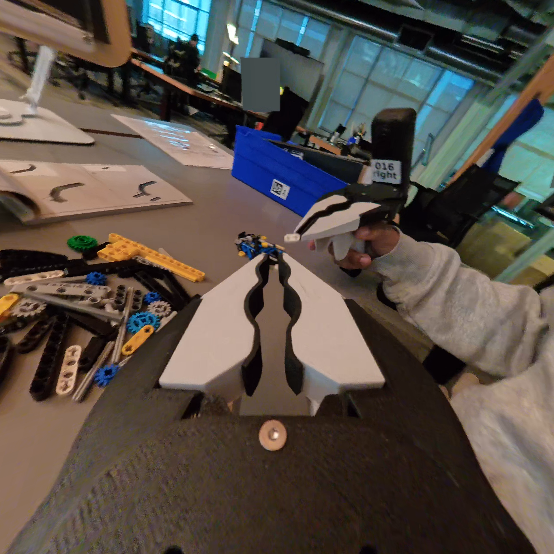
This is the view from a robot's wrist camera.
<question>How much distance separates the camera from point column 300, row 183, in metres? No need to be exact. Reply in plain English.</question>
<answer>Approximately 0.48 m.</answer>
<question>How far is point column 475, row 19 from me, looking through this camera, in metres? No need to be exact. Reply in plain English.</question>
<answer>Depth: 3.33 m.</answer>
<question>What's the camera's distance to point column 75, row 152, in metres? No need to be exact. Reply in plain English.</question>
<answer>Close to 0.36 m.</answer>
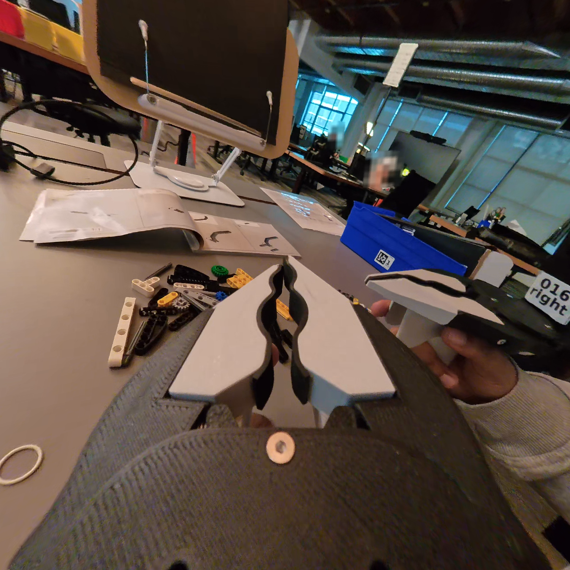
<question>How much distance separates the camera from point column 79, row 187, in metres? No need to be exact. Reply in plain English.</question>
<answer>Approximately 0.35 m.</answer>
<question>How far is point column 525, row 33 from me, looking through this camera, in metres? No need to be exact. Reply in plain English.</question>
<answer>Depth: 3.35 m.</answer>
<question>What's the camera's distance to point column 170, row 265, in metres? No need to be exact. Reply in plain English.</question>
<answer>Close to 0.28 m.</answer>
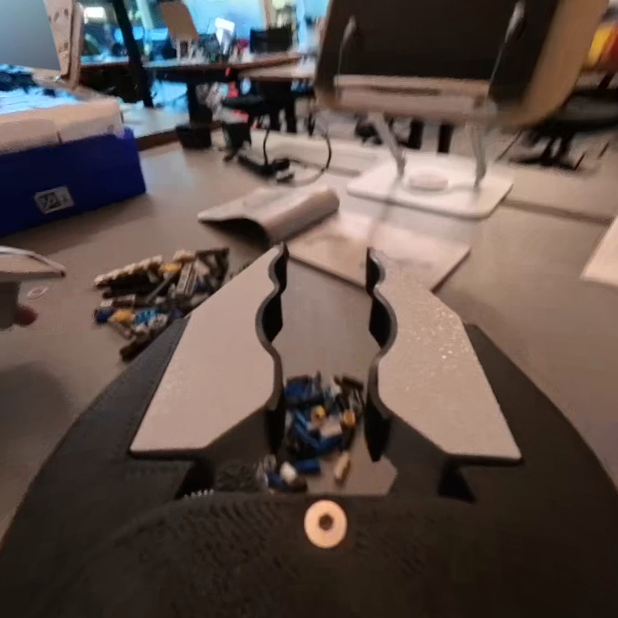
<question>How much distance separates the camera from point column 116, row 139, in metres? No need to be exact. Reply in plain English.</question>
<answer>Approximately 0.53 m.</answer>
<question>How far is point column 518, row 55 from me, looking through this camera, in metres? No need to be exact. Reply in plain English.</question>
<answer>Depth: 0.32 m.</answer>
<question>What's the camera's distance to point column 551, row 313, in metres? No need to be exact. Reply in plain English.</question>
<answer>Close to 0.29 m.</answer>
